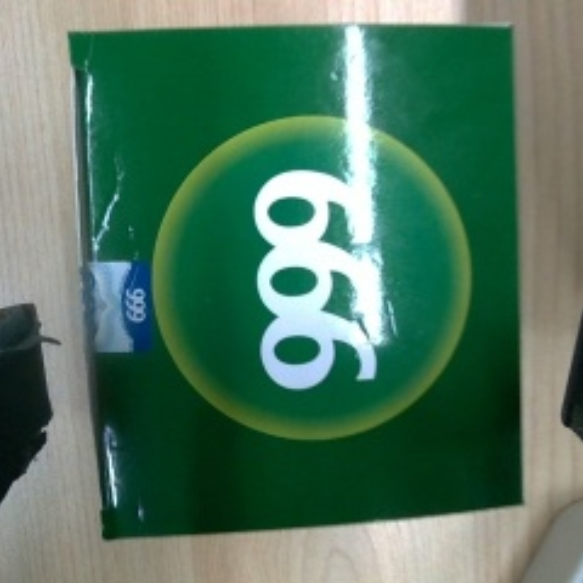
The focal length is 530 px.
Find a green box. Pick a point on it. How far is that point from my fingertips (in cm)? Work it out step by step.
Where the fingertips would meet: at (303, 321), depth ≈ 11.2 cm
Green box: at (295, 154), depth ≈ 8.7 cm
Forward = object depth − fingertip depth = 8.7 − 11.2 = -2.5 cm
Right of the fingertips ≈ -0.3 cm
Down from the fingertips ≈ -2.9 cm
Straight-line distance = √(forward² + right² + down²) = √((-2.5)² + (-0.3)² + (-2.9)²) = 3.8 cm
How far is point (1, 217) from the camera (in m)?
0.158
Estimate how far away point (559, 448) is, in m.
0.174
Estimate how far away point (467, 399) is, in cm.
9.2
